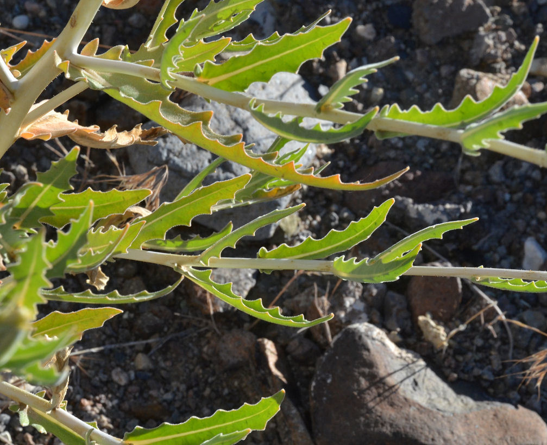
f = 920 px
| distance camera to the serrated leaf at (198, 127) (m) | 0.288 |
